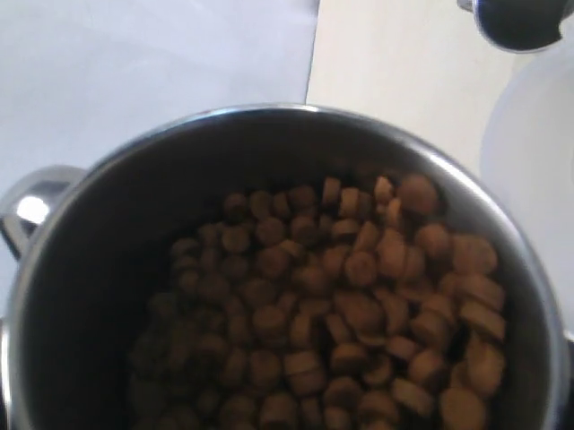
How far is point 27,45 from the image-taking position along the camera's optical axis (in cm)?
41.8

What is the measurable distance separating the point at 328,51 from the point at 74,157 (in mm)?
308

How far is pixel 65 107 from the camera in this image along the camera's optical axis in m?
0.439

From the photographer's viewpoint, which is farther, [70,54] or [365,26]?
[365,26]

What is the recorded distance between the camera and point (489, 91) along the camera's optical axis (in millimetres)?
325

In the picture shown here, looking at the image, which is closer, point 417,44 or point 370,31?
point 417,44

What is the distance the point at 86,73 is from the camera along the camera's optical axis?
44.0 cm

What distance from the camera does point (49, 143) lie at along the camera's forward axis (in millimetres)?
440

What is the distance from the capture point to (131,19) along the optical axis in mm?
446

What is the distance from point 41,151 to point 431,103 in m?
0.371

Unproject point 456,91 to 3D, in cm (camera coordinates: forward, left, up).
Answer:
(35.2, -13.6, 8.2)

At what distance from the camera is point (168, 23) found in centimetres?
46.1

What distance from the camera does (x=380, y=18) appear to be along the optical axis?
17.57 inches

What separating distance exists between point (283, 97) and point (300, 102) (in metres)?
0.026

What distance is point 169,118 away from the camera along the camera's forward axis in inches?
18.94

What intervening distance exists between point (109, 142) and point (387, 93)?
28.7 cm

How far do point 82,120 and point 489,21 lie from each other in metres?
0.376

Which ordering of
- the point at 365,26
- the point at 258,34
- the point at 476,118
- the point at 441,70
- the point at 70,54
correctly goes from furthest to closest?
the point at 258,34 > the point at 365,26 > the point at 70,54 > the point at 441,70 > the point at 476,118

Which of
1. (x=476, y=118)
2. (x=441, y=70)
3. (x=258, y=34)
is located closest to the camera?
(x=476, y=118)

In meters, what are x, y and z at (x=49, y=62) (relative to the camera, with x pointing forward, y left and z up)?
(0.427, 0.226, 0.127)

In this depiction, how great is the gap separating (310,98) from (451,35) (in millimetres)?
230

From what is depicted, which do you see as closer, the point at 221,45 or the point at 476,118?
the point at 476,118

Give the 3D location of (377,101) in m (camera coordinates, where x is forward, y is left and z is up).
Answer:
(0.444, -0.092, 0.094)
